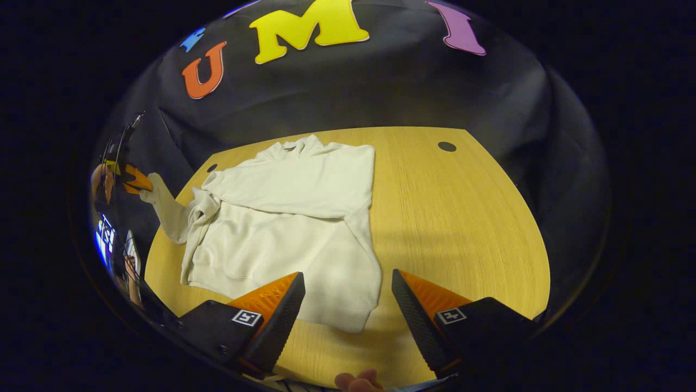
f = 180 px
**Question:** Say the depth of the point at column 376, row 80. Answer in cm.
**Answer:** 40.8

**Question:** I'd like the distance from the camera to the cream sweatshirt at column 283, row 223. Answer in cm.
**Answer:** 28.4

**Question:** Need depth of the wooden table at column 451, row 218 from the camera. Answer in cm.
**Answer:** 27.1

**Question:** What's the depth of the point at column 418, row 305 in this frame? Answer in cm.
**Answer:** 8.5

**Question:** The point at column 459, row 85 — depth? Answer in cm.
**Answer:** 36.0

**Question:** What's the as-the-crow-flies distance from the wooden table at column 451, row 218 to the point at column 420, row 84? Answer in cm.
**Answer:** 46.4

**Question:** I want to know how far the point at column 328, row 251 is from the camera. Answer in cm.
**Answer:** 25.1

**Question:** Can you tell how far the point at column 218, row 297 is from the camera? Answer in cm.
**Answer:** 19.9

